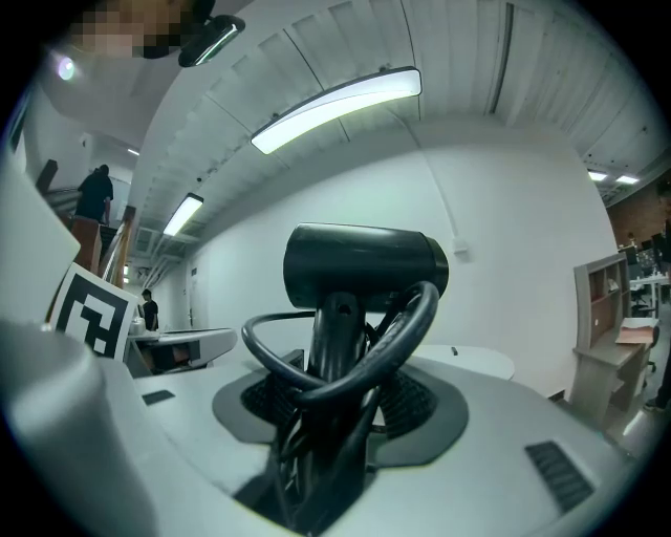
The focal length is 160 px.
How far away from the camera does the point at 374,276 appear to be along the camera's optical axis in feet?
0.349

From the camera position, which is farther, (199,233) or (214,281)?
(199,233)

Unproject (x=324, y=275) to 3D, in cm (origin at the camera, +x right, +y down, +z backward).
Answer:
(-0.8, 0.4, -10.8)

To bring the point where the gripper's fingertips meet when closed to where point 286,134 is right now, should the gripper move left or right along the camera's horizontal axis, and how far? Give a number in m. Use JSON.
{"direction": "left", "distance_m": 0.347}

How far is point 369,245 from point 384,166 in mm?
1404

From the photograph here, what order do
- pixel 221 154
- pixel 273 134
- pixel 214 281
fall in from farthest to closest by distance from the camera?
pixel 214 281, pixel 221 154, pixel 273 134

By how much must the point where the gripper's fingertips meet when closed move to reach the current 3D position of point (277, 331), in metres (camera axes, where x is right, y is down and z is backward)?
(-0.526, 0.512, -1.207)

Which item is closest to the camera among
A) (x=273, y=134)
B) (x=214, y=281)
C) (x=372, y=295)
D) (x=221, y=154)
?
(x=372, y=295)

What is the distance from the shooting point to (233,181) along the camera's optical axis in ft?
5.132

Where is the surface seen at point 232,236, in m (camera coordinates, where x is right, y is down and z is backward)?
(-1.351, -0.421, -1.805)

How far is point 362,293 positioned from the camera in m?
0.109

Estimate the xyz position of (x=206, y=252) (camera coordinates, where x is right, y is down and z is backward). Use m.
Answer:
(-2.070, -0.266, -2.078)

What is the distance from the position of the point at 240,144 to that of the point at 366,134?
1229 mm

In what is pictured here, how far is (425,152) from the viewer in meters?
1.041

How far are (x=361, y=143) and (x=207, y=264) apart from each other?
2.589m

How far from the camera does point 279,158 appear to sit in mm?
1438

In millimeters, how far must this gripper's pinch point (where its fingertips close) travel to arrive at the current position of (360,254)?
67

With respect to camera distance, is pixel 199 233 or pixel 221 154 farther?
pixel 199 233

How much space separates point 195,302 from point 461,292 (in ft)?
10.984

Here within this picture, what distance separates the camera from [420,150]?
1056 mm

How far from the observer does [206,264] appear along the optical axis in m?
2.019

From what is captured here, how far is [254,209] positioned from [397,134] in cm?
173.8

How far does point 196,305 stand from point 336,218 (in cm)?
258.4

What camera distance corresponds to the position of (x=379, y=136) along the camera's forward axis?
122.2 cm

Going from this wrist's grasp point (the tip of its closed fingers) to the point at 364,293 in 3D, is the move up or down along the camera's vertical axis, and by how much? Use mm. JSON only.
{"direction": "up", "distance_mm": 36}

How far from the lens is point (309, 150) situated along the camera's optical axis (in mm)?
1422

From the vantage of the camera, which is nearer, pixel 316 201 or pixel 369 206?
pixel 369 206
